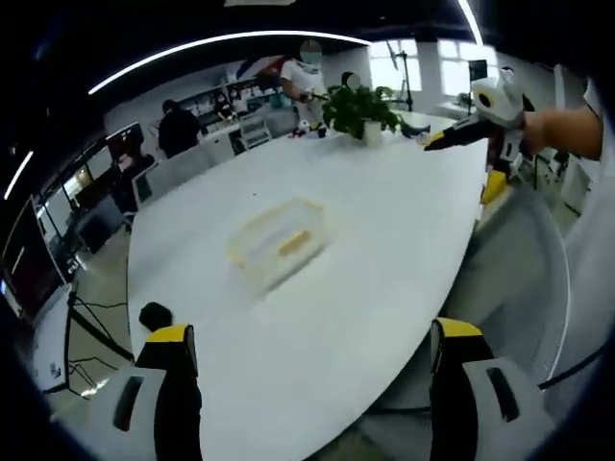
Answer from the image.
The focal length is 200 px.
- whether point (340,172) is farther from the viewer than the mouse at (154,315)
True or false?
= true
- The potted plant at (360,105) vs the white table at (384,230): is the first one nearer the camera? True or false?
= false
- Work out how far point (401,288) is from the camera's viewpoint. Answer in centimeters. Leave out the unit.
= 29.9
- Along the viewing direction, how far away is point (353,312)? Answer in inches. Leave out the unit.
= 11.2
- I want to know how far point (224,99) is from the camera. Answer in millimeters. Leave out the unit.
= 3311
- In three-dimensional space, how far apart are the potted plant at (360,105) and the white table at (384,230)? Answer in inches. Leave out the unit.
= 24.0
